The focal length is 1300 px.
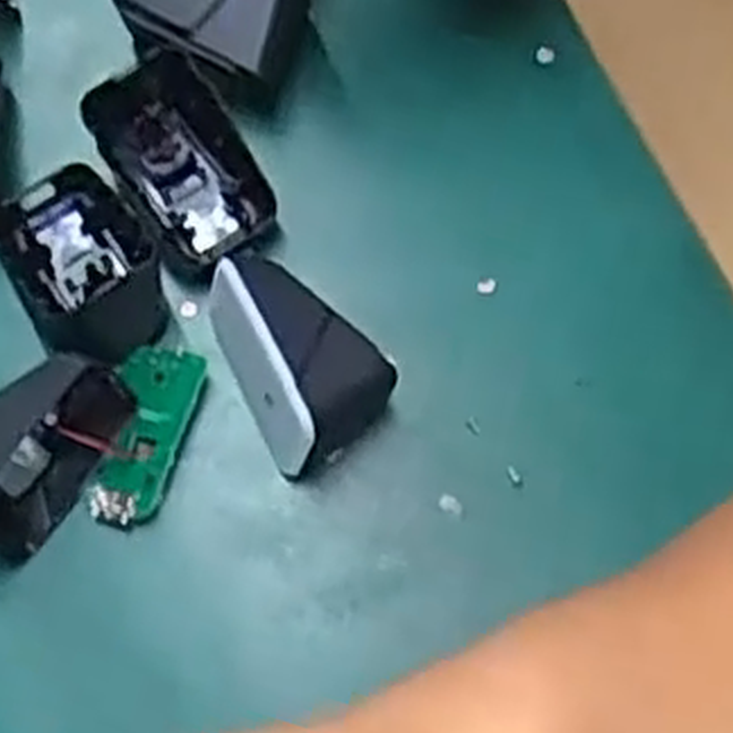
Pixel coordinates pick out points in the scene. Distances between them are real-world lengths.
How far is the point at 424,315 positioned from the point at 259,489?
8.5 cm

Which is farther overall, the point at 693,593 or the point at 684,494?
the point at 684,494

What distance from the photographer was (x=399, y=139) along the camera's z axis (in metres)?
0.486

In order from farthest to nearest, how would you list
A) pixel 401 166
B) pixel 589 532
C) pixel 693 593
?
pixel 401 166 > pixel 589 532 > pixel 693 593

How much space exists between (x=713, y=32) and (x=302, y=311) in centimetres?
31.1

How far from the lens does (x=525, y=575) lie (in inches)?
16.98

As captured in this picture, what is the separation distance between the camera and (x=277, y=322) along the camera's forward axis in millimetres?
420

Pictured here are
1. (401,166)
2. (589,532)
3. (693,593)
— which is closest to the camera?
(693,593)

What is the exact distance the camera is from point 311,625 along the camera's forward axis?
0.432 m

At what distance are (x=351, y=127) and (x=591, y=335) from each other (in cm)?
11.5

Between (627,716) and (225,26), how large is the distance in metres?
0.297

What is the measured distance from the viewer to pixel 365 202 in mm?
474

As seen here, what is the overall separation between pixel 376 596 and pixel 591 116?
7.68 inches

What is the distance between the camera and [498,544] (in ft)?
1.425

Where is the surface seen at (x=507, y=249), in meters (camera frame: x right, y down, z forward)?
(0.050, -0.041, 0.475)

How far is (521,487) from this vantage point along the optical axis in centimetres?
44.3

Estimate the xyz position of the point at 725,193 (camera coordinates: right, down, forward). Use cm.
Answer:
(18.1, -8.6, 67.9)

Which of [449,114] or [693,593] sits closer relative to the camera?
[693,593]

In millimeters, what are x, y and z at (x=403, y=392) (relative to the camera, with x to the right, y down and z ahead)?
(13, 10, 452)

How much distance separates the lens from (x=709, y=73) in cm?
65.1

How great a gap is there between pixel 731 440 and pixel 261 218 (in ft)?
0.596

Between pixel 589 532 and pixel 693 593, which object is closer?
pixel 693 593

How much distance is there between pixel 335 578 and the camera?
0.432 m
